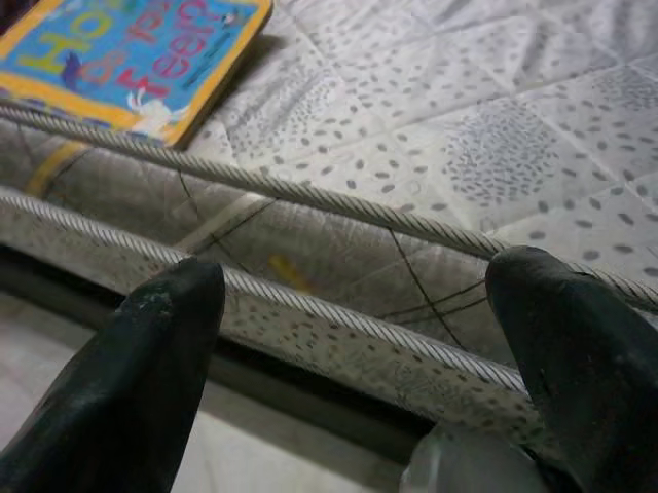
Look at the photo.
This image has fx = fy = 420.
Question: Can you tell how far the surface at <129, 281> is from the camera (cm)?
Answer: Roughly 36.8 cm from the viewpoint.

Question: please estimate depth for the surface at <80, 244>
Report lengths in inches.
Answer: That's 13.2 in.

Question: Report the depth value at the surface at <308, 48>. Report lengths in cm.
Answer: The camera is 34.8 cm from the surface at <308, 48>.

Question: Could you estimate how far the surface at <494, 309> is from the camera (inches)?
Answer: 3.9 in, roughly.

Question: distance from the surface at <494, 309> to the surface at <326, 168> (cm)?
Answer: Best guess: 17.8 cm.

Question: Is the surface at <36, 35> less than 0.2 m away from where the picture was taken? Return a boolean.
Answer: false

